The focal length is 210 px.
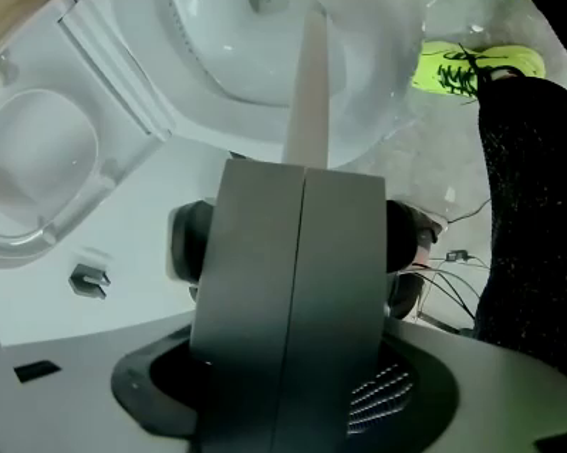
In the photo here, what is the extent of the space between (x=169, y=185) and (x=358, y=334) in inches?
45.46

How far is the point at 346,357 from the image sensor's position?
7.0 centimetres

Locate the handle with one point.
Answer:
(309, 105)

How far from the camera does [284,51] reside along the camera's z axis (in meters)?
0.332

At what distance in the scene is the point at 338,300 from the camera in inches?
2.93

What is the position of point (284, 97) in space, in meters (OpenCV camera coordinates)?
(0.002, -0.228, 0.341)

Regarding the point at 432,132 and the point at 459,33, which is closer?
the point at 459,33

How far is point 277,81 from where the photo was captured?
0.350 meters

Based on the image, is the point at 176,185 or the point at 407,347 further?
the point at 176,185

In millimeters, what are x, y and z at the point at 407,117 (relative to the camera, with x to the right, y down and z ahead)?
(389, -337, 564)

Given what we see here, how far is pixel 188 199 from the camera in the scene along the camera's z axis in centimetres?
118.0

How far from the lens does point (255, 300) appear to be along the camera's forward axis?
7.5 centimetres

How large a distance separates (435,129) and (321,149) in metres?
0.676

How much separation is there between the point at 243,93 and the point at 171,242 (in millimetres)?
428

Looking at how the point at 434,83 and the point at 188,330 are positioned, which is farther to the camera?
the point at 434,83

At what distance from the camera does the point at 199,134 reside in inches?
15.88

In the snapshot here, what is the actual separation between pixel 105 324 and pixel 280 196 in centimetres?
152.4

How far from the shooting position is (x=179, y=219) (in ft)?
0.247
